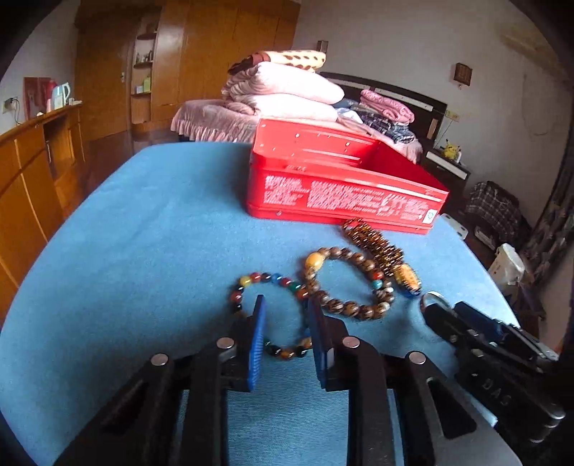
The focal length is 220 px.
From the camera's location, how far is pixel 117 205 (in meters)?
0.210

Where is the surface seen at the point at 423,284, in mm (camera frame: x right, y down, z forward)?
(136, 40, 188)

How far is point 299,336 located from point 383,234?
16.9 centimetres

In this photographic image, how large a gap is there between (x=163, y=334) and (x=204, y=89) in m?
3.609

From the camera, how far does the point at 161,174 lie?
0.282 m

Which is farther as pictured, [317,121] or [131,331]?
[317,121]

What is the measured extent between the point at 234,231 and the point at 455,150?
2279 mm

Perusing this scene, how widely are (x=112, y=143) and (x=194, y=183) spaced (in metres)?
3.176

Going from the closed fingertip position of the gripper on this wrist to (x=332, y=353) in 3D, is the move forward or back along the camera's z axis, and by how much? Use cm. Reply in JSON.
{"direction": "back", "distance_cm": 5.6}

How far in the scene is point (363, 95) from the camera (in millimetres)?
1510

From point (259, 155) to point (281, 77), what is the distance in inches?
41.72

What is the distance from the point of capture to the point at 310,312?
110 millimetres

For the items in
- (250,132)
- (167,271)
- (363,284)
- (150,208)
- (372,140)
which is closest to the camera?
(167,271)

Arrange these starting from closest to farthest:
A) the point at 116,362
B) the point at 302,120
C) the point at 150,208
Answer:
the point at 116,362 < the point at 150,208 < the point at 302,120

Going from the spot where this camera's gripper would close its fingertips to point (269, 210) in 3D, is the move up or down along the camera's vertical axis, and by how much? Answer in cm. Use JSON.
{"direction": "up", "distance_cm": 6.9}

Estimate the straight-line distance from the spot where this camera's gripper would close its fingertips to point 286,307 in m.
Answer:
0.024

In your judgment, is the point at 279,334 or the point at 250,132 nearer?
the point at 279,334

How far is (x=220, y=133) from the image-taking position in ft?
3.776

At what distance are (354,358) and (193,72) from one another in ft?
11.893

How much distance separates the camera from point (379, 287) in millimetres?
169

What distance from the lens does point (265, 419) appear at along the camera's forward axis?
3.58 inches

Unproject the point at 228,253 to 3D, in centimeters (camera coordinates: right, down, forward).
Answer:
(-5.0, 0.8, 18.4)

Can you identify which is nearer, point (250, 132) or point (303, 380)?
point (303, 380)

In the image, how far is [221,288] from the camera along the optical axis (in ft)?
0.509

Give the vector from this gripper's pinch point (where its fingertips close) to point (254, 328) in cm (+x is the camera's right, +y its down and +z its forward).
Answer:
(-1.4, 0.2, -3.9)

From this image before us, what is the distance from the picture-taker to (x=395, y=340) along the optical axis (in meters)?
0.138

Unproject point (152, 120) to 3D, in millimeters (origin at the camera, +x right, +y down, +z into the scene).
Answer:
(-1951, -1797, 2376)
